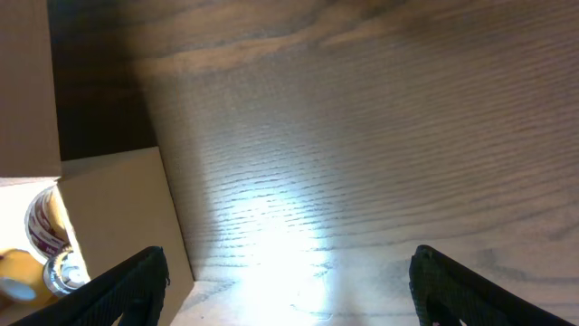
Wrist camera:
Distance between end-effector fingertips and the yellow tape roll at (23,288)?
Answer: 29.4 centimeters, roughly.
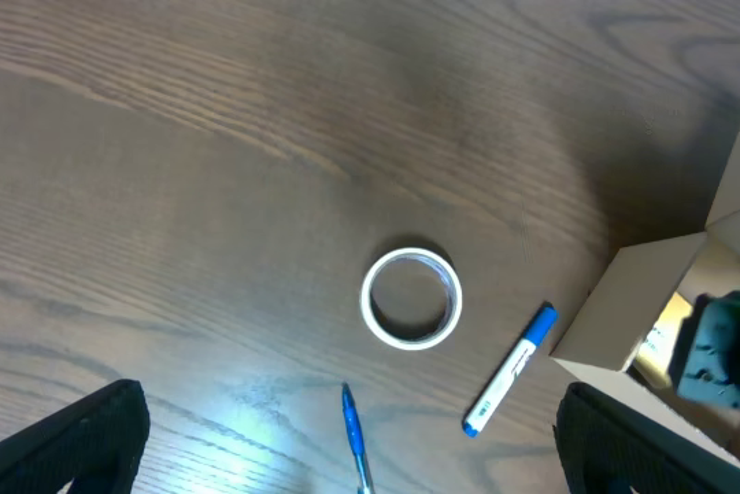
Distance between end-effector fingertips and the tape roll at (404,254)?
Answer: 32.6 centimeters, roughly.
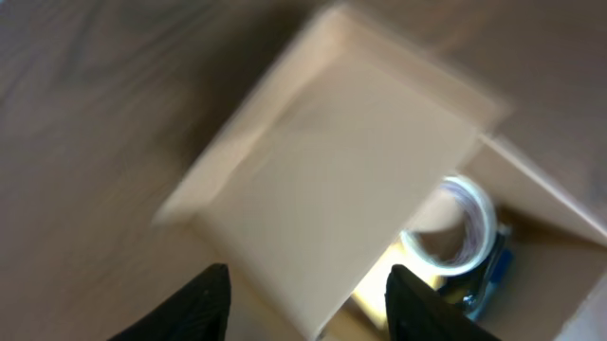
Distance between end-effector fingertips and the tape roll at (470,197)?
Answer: 25.0 centimeters, roughly.
